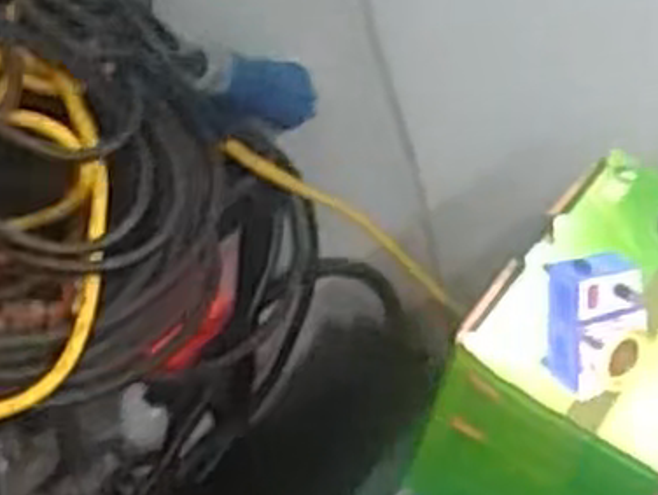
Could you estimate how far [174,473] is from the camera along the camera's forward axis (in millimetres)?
1148

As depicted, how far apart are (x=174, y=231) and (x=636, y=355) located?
0.348 metres

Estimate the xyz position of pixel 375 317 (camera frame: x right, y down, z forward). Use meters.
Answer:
(0.040, 0.060, 1.098)

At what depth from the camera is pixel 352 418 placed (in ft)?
3.722

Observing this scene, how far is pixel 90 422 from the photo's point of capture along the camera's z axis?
1122 millimetres

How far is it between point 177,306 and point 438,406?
31.2 cm

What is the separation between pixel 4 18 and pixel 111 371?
0.910ft

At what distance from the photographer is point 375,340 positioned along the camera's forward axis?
1108mm

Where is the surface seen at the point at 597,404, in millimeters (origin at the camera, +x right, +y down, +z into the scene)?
(110, 64, 522)

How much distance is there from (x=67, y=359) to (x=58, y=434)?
0.369 meters

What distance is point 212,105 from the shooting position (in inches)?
40.02

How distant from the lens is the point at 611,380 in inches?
20.86

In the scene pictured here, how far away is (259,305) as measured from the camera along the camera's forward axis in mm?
1113

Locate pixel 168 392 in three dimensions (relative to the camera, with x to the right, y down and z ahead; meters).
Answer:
(-0.141, 0.128, 1.125)

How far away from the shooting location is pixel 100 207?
2.588 ft

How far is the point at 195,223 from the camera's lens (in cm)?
82.9

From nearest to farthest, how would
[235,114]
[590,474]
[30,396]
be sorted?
[590,474] < [30,396] < [235,114]

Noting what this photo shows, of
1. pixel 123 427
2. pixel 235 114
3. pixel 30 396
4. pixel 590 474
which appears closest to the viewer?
pixel 590 474

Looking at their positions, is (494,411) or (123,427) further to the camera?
(123,427)

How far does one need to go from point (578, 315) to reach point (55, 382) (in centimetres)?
35.1

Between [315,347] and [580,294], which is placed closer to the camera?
[580,294]

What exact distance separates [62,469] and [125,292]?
1.286ft

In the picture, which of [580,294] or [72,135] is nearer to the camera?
[580,294]
